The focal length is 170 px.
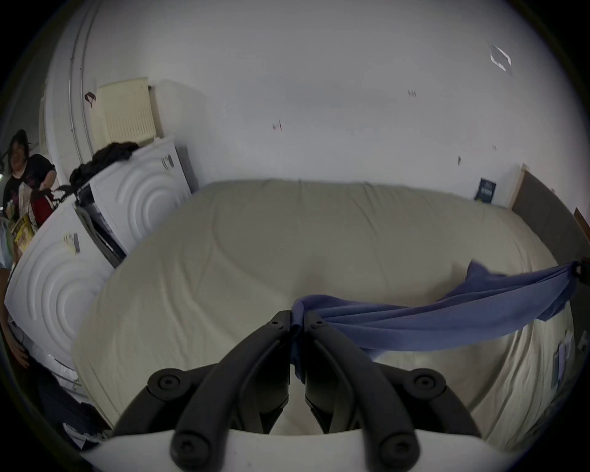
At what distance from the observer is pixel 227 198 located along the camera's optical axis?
27.96 inches

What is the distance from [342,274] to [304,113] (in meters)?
0.724

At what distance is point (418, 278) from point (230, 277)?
44.0 cm

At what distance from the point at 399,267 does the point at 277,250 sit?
1.006 feet

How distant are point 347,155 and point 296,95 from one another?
0.375 meters

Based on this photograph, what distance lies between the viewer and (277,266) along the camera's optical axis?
40.2 centimetres

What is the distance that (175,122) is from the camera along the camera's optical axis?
0.780 metres

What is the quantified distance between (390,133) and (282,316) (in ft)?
2.888

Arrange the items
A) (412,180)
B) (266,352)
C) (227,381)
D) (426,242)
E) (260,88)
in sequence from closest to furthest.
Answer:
(227,381), (266,352), (426,242), (260,88), (412,180)

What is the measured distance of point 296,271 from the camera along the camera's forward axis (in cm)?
39.0

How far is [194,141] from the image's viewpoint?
0.860 m

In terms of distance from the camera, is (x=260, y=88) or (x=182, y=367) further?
(x=260, y=88)

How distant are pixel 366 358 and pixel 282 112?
90.5cm

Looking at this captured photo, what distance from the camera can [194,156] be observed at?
3.054 feet

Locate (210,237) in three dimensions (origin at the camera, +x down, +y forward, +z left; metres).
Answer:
(0.002, 0.508, 0.266)

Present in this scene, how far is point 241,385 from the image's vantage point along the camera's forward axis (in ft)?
0.142

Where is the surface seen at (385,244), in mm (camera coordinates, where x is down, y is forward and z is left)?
(21, 430, -243)

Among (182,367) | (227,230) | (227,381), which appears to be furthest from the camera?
(227,230)

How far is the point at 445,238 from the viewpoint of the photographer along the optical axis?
422mm

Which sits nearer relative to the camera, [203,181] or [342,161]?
[342,161]

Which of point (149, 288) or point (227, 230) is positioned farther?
point (227, 230)

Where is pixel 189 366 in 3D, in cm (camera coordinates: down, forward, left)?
(24.3, 22.7, 19.7)

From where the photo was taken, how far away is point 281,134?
2.519 feet
